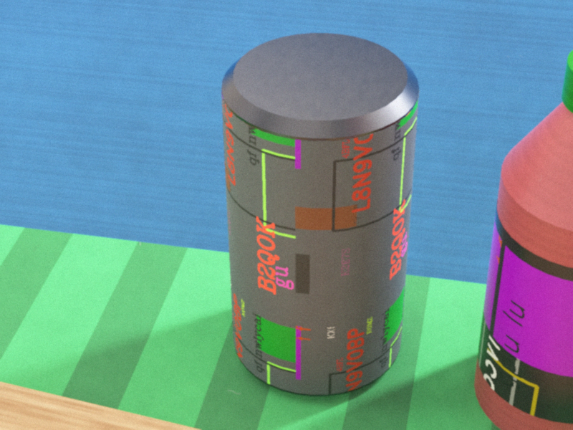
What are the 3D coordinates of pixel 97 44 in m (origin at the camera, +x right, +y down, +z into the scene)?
(-0.125, -0.113, 0.756)

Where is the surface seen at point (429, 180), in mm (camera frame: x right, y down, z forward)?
(96, -23, 767)

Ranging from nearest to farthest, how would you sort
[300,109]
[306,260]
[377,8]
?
[300,109]
[306,260]
[377,8]

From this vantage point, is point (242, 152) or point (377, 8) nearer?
point (242, 152)

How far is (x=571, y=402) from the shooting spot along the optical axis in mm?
391

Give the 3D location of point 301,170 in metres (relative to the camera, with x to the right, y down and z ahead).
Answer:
(0.005, -0.014, 0.363)

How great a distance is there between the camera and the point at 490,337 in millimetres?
403

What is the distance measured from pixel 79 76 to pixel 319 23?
17.4cm

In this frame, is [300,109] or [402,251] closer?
[300,109]

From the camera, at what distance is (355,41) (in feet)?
1.30

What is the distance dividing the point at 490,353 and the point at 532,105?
0.34 metres

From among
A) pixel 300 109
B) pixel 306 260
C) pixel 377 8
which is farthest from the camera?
pixel 377 8

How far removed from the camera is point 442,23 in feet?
2.29

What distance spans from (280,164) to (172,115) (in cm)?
42.3

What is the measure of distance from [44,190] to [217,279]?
15.33 inches

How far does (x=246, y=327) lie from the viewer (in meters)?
0.42

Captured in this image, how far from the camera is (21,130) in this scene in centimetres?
81.2

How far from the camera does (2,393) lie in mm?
430

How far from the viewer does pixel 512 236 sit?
37.0 centimetres

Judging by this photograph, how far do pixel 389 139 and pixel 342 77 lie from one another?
1.11 inches

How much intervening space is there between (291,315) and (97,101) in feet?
1.38

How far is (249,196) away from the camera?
1.250 ft
